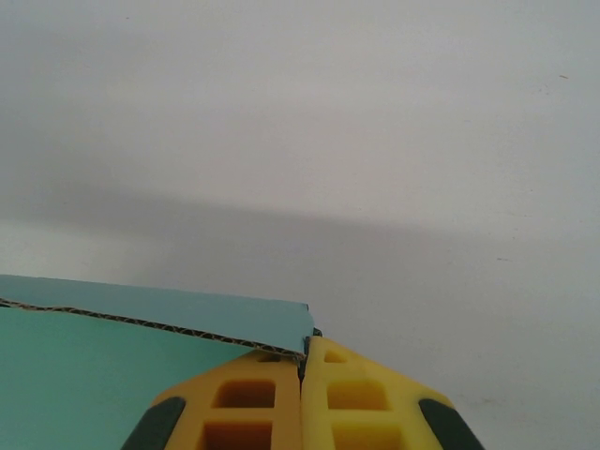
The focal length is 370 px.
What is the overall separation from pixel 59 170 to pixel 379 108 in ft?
0.841

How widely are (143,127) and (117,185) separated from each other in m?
0.057

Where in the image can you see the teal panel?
(113, 367)

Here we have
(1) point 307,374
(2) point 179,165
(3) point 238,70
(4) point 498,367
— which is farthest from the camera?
(3) point 238,70

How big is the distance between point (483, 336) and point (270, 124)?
0.676ft

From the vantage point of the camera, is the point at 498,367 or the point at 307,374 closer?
the point at 307,374

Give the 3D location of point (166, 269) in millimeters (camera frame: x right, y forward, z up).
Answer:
(-89, 239, -30)

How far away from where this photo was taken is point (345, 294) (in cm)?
22.0

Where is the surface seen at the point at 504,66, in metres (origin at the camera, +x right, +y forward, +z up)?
(0.161, 0.288, 0.126)

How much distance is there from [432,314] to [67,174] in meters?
0.285

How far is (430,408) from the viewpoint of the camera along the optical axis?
0.061m

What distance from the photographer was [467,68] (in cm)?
29.1

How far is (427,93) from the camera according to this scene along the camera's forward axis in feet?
0.930

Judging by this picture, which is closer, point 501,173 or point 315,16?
point 501,173

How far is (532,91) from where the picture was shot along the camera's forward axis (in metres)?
0.274

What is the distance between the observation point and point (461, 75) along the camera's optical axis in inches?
11.33

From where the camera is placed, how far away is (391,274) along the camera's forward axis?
0.729 ft

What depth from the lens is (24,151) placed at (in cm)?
30.1
